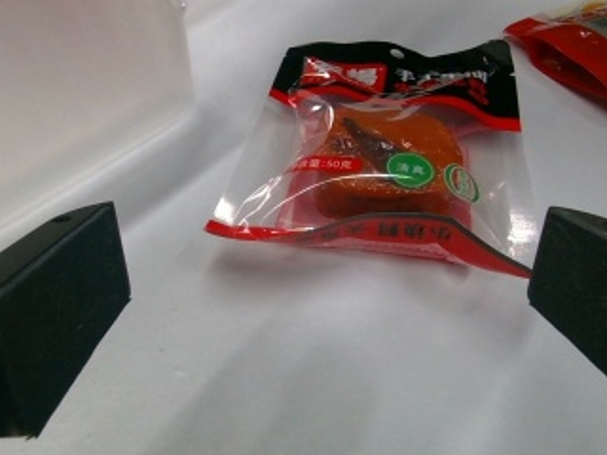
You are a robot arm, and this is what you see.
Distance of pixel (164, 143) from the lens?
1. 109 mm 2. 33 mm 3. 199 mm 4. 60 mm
3
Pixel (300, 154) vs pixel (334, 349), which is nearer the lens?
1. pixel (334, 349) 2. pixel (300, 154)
1
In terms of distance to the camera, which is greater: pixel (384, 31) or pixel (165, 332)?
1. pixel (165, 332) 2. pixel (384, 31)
2
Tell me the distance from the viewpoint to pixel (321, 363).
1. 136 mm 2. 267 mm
1
